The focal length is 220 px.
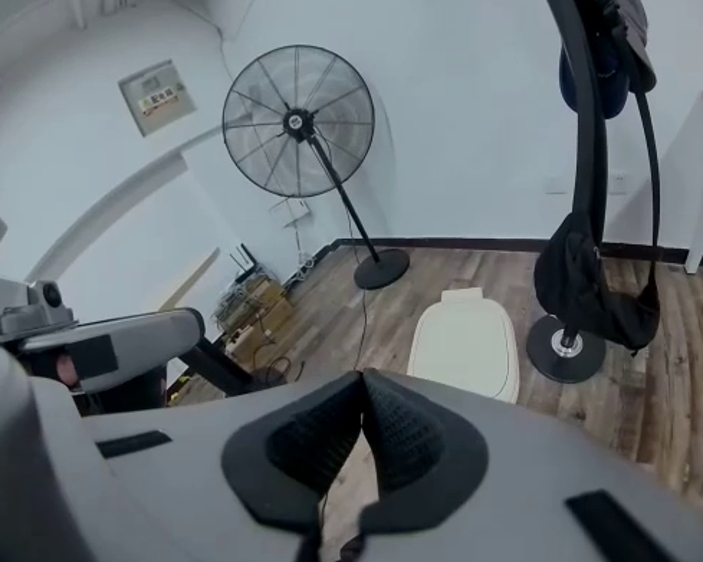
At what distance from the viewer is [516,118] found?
63.9 centimetres

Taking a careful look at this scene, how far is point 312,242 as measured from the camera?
7.173 feet

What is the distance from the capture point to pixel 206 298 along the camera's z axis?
1.674m

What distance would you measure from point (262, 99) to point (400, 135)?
0.784 metres

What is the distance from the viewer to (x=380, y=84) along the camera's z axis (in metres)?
0.887

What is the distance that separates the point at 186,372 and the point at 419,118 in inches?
102.60

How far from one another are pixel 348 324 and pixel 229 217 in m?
1.344

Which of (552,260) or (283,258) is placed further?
(283,258)

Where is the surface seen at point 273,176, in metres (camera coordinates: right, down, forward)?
(-0.435, -0.576, 1.095)

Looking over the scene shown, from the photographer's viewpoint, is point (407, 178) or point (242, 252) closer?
point (407, 178)

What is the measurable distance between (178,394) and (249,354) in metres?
0.965

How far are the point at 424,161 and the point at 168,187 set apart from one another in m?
1.922

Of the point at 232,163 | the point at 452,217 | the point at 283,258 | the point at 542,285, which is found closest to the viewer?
the point at 542,285

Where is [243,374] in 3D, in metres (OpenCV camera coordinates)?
(-0.710, 0.625, 1.324)

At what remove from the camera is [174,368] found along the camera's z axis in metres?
1.598

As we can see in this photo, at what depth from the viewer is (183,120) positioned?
120.6cm

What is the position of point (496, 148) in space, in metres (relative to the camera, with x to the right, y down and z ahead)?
(0.675, -0.604, 0.790)

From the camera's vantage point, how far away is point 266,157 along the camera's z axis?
1043 millimetres

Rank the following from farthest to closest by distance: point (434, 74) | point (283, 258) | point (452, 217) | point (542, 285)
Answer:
point (283, 258), point (452, 217), point (434, 74), point (542, 285)

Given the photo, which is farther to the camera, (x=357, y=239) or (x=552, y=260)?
(x=357, y=239)

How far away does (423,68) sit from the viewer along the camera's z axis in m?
0.714

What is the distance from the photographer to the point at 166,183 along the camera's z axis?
135.6 cm

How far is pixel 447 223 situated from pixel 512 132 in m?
0.650
